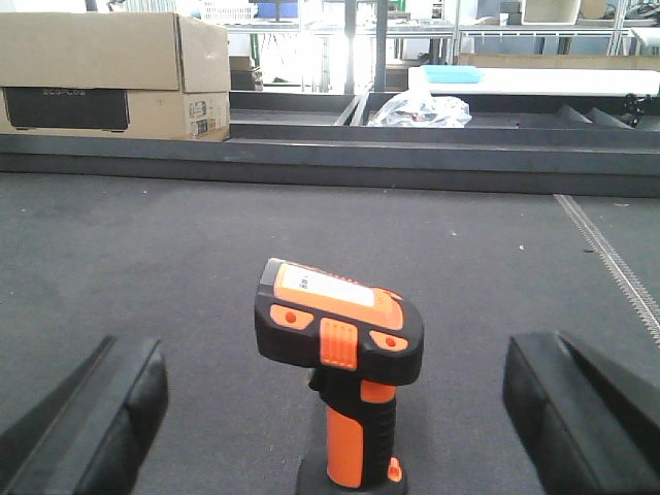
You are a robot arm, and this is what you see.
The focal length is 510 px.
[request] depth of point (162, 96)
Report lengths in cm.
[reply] approx. 96.1 cm
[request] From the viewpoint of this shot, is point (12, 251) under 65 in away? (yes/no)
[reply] yes
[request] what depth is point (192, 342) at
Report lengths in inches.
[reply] approx. 21.3 in
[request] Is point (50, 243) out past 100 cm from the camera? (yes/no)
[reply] no
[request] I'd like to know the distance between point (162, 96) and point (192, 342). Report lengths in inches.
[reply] approx. 23.1 in
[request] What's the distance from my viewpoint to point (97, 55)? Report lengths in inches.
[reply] approx. 36.6 in
